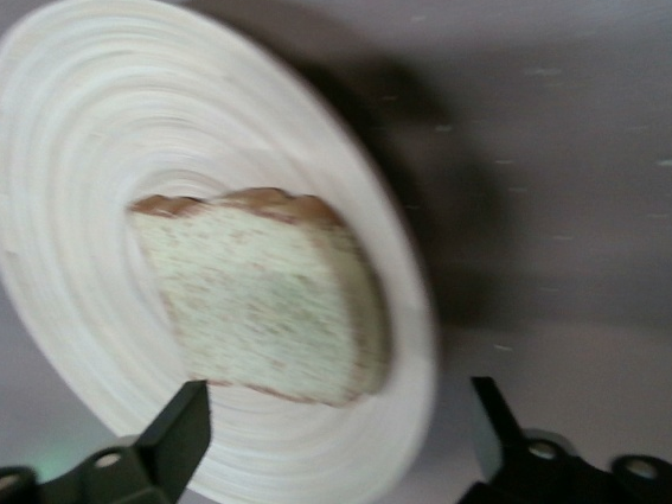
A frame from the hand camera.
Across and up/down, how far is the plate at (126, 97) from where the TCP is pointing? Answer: 4.4 inches to the left; 4.5 inches up
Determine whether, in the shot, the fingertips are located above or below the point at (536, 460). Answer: above
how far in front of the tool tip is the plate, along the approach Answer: roughly 3.3 inches
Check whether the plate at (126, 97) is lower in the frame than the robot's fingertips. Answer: no
